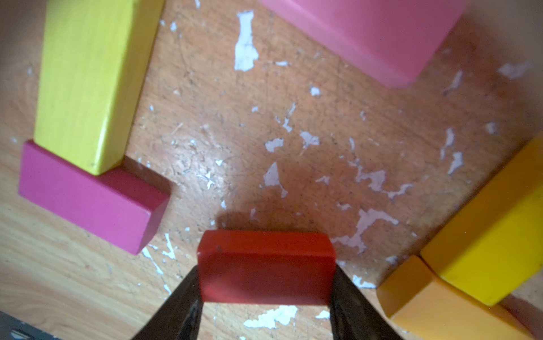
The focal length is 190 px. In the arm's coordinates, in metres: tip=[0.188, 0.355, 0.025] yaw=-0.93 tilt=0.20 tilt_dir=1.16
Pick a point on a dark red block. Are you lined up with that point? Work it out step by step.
Dark red block: at (265, 266)
Spot straight below the gripper: (266, 274)
Gap right in the image ≈ 0.000 m
Gap up in the image ≈ 0.013 m
Image right, in the arm's axes = (cos(yaw), sin(yaw)) = (cos(-0.93), sin(-0.93)) = (0.598, -0.802)
Image up, in the arm's axes = (-sin(yaw), cos(yaw)) = (0.802, 0.598)
Move = gap right · image right + gap up · image up = 0.000 · (0.598, -0.802) + 0.013 · (0.802, 0.598) = (0.010, 0.008) m
New position = tip + move = (0.188, 0.355) + (0.010, 0.008) = (0.198, 0.363) m
Distance to move = √(0.010² + 0.008²) = 0.013 m
Lined up (within 0.02 m)? 0.013 < 0.02, so yes
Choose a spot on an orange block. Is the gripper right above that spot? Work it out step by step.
Orange block: at (435, 306)
Spot straight below the gripper: (266, 274)
Gap right in the image ≈ 0.077 m
Gap up in the image ≈ -0.005 m
Image right, in the arm's axes = (cos(yaw), sin(yaw)) = (cos(-0.93), sin(-0.93)) = (0.598, -0.802)
Image up, in the arm's axes = (-sin(yaw), cos(yaw)) = (0.802, 0.598)
Move = gap right · image right + gap up · image up = 0.077 · (0.598, -0.802) + (-0.005) · (0.802, 0.598) = (0.042, -0.065) m
New position = tip + move = (0.188, 0.355) + (0.042, -0.065) = (0.230, 0.290) m
Distance to move = √(0.042² + (-0.065)²) = 0.077 m
Lined up (within 0.02 m)? 0.077 ≥ 0.02, so no
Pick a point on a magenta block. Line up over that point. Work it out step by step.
Magenta block: at (87, 200)
Spot straight below the gripper: (266, 274)
Gap right in the image ≈ -0.082 m
Gap up in the image ≈ 0.036 m
Image right, in the arm's axes = (cos(yaw), sin(yaw)) = (cos(-0.93), sin(-0.93)) = (0.598, -0.802)
Image up, in the arm's axes = (-sin(yaw), cos(yaw)) = (0.802, 0.598)
Move = gap right · image right + gap up · image up = -0.082 · (0.598, -0.802) + 0.036 · (0.802, 0.598) = (-0.020, 0.087) m
New position = tip + move = (0.188, 0.355) + (-0.020, 0.087) = (0.168, 0.442) m
Distance to move = √((-0.020)² + 0.087²) = 0.089 m
Lined up before the move (within 0.02 m)? 0.089 ≥ 0.02, so no
